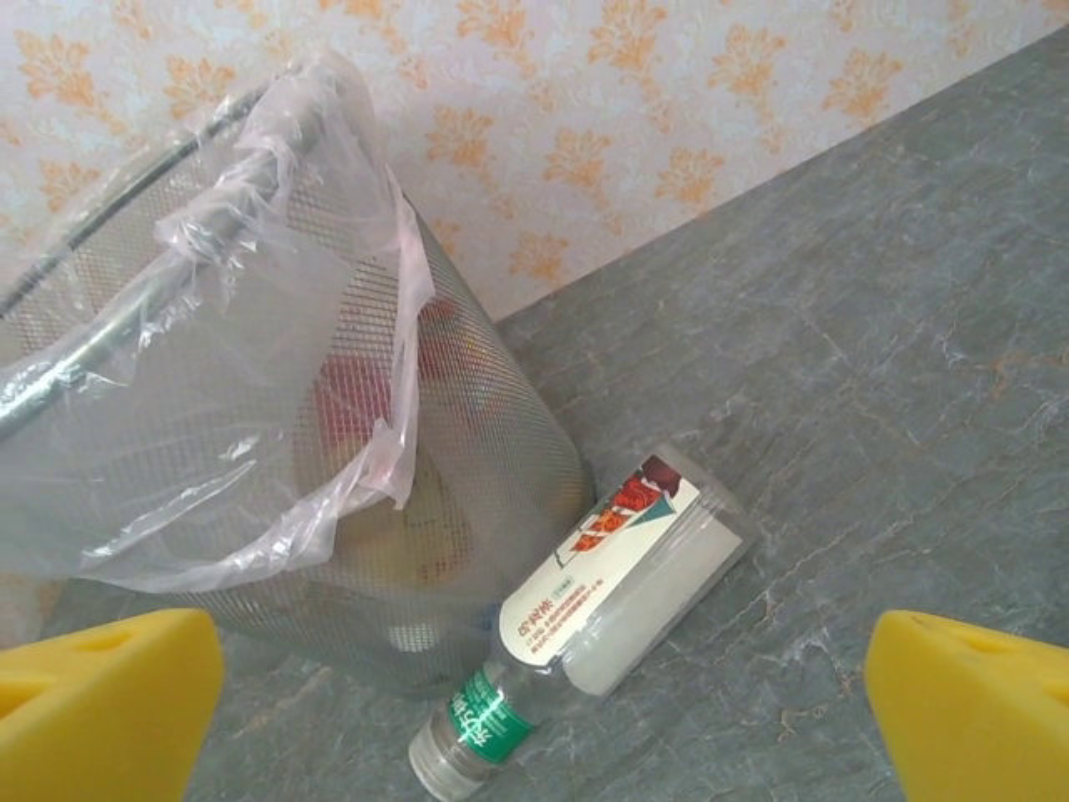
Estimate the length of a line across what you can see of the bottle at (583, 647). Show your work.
Real size ~ 6.6 cm
Edges: (520, 586), (619, 681)
Size in pixels = sqrt((619 - 520)**2 + (681 - 586)**2) = 137 px
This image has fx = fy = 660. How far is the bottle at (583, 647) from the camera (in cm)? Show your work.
Depth = focal length * real size / size in pixels = 660 * 6.6 / 137 = 31.8 cm
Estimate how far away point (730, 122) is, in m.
0.51
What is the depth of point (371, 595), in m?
0.30
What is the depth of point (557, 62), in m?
0.47
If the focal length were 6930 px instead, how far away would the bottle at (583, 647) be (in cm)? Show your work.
Depth = focal length * real size / size in pixels = 6930 * 6.6 / 137 = 333.9 cm
